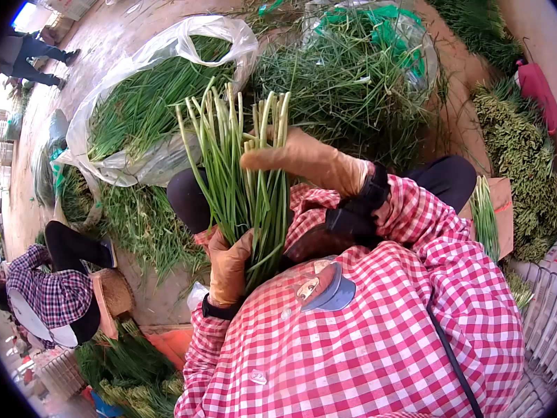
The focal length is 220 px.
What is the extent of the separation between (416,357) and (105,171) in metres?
0.755

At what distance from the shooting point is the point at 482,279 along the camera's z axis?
0.133 m

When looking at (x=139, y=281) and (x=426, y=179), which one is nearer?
(x=426, y=179)

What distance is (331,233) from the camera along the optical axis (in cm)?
32.7

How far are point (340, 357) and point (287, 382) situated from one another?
0.047 metres

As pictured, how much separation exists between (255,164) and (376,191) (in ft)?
0.471

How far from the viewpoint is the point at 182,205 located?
1.147 ft

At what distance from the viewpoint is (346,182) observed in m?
0.245

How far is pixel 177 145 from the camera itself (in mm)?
540

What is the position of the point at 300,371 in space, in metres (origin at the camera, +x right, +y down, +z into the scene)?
(0.015, 0.128, 0.134)

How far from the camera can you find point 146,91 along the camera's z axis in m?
0.466

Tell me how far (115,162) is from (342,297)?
2.159 ft

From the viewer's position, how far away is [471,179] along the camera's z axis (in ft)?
1.034

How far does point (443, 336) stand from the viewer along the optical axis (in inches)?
4.13

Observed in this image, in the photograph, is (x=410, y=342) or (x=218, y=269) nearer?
(x=410, y=342)

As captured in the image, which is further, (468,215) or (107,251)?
(107,251)

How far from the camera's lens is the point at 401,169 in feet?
2.258

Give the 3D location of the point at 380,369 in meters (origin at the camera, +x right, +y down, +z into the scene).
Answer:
(0.071, 0.118, 0.110)

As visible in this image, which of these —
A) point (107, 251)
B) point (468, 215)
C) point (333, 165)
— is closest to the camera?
point (333, 165)

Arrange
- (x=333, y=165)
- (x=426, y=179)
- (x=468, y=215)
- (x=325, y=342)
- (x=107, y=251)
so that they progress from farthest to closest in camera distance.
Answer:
1. (x=107, y=251)
2. (x=468, y=215)
3. (x=426, y=179)
4. (x=333, y=165)
5. (x=325, y=342)

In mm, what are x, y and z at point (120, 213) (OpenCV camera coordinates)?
(-724, 29, 794)

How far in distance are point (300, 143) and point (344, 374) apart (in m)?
0.232

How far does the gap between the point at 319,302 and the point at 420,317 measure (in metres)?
0.097
